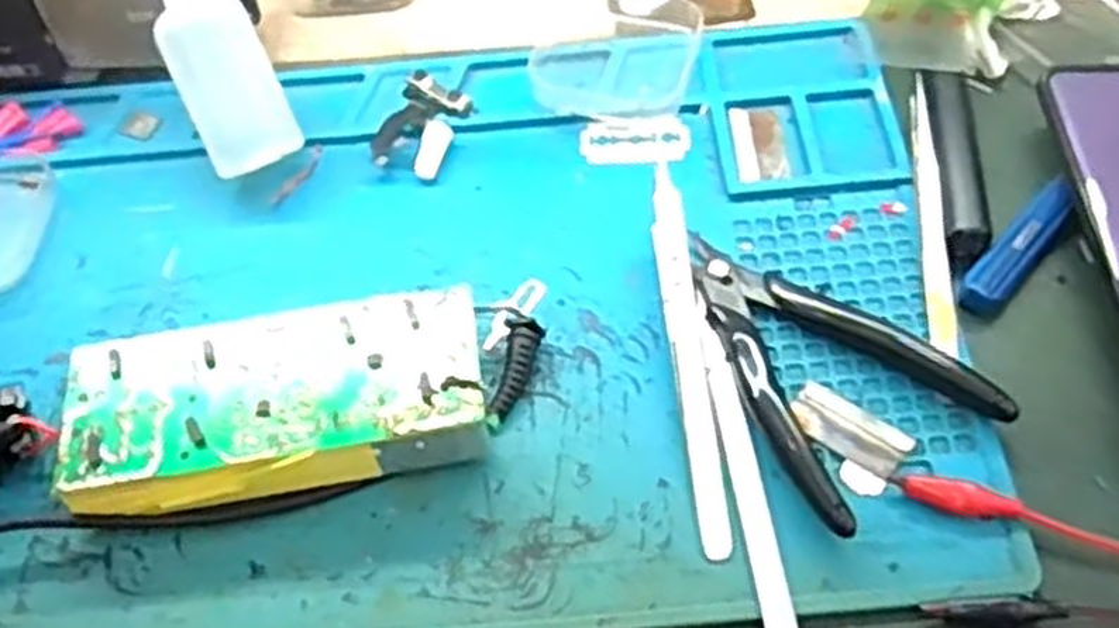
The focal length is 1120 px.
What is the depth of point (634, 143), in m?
0.442
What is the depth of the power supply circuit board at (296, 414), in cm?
36.4
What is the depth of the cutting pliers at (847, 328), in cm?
37.5
